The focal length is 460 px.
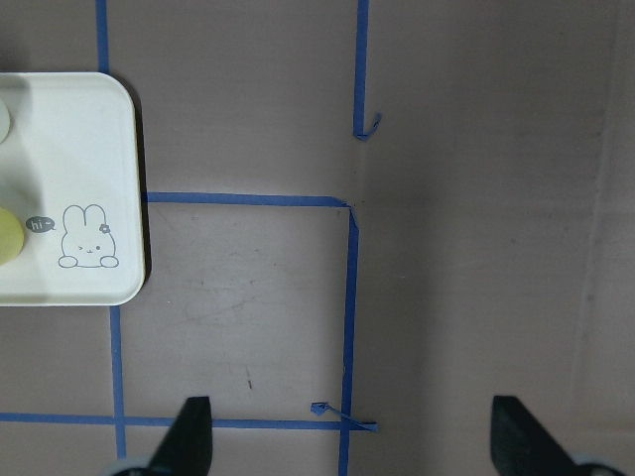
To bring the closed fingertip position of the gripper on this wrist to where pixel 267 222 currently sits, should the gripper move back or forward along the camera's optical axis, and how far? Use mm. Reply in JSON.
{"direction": "forward", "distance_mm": 296}

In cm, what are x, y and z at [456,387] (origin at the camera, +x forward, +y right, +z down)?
(48.8, 14.5, 15.6)

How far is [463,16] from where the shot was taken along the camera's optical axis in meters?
0.425

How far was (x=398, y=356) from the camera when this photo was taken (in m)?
0.481

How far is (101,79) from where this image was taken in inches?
16.74

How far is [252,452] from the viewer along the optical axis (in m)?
0.499

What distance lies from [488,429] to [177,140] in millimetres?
443

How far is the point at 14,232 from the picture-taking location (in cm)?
43.6

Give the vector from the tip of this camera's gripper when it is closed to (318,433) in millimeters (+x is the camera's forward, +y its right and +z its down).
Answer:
(335, -13, 152)

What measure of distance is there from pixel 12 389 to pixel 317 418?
324mm

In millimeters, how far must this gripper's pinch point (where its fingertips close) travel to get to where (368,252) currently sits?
308

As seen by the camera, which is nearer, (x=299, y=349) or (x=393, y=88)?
(x=393, y=88)

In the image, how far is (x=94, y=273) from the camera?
0.461 m

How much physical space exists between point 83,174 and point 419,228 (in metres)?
0.331

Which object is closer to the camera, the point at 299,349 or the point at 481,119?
the point at 481,119

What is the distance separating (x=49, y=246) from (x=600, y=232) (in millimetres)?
551

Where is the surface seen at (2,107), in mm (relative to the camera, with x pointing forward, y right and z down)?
(422, -292, -122)

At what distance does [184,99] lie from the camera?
0.435 m

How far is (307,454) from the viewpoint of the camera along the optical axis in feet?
1.640

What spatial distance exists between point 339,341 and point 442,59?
29.5 centimetres

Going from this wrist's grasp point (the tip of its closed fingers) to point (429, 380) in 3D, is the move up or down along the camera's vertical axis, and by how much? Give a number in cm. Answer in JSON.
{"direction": "down", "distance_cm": 9.1}

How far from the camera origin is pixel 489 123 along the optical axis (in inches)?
17.39

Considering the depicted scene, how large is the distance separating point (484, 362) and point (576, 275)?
129 millimetres

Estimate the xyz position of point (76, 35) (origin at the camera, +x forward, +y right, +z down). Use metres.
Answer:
(0.424, -0.225, -0.190)
